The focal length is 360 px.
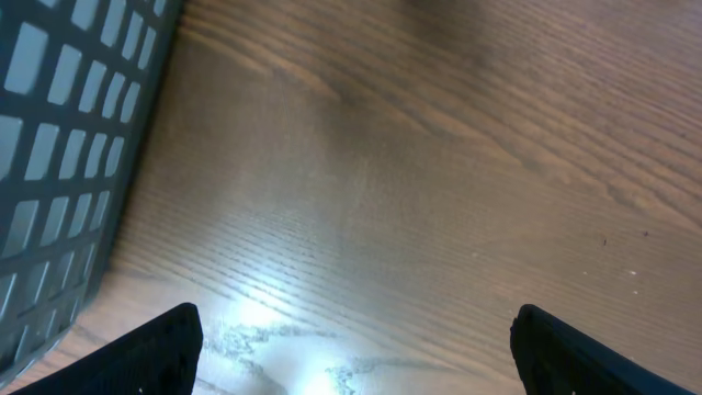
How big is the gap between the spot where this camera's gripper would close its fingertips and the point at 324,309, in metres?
0.211

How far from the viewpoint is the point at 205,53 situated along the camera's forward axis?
283 mm

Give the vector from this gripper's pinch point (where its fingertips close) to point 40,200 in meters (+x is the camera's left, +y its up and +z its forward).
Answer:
(0.151, 0.033, 0.075)

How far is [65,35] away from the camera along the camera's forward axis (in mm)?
153

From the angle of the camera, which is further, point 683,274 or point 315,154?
point 683,274

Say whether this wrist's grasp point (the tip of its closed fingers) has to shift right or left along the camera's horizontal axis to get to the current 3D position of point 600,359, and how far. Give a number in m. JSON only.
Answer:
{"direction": "right", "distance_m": 0.046}

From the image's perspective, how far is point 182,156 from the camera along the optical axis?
0.284 metres

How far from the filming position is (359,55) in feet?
0.954

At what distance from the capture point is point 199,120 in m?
0.284

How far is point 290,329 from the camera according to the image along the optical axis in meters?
0.295

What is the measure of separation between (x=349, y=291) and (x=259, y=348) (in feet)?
0.289

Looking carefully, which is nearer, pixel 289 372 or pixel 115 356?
pixel 115 356

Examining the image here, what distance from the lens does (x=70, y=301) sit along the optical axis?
0.794 ft

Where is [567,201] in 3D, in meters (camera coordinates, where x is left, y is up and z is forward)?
(-0.185, -0.003, 0.306)

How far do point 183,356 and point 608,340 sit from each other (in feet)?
1.186

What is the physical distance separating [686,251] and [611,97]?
155 millimetres

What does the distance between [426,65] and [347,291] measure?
0.652ft

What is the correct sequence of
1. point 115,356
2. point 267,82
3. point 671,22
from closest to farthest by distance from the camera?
1. point 115,356
2. point 267,82
3. point 671,22

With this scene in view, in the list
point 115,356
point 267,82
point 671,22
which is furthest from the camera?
point 671,22

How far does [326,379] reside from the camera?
298 mm

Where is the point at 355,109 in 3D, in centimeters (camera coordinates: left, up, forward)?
(-0.2, 7.3, 29.2)

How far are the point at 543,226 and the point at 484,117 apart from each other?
10.7 cm

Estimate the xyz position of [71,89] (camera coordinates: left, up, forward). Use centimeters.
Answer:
(13.4, 5.2, 16.8)

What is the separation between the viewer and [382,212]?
29.6 cm

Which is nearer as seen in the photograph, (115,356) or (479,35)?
(115,356)

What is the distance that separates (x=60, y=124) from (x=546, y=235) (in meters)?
0.342

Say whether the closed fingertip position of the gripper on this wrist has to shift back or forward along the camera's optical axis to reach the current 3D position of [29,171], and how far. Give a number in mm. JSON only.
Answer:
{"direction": "forward", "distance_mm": 61}
